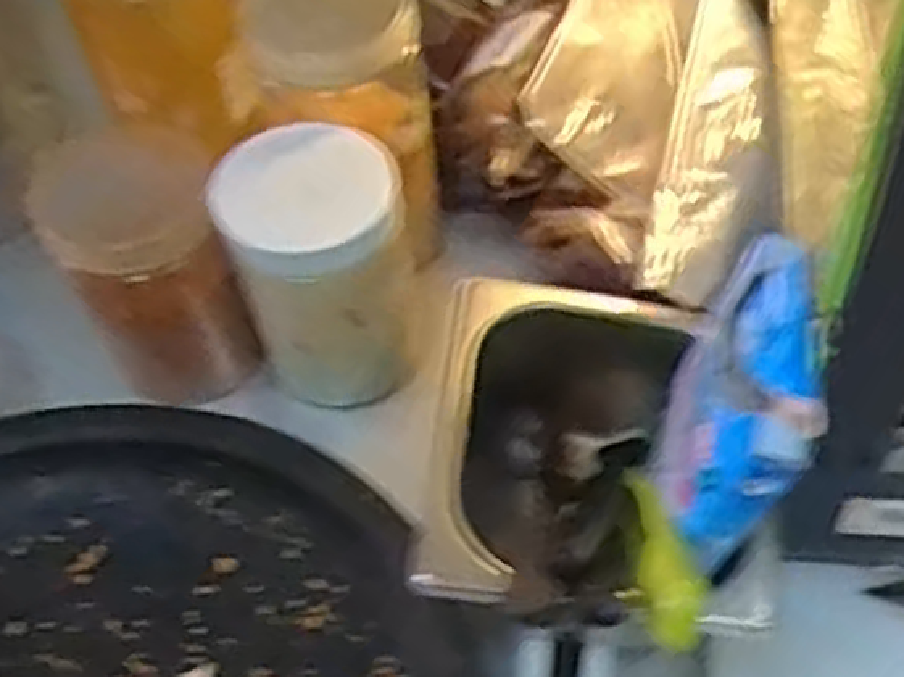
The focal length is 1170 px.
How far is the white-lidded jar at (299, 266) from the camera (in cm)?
64.4
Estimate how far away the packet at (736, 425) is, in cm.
49.6
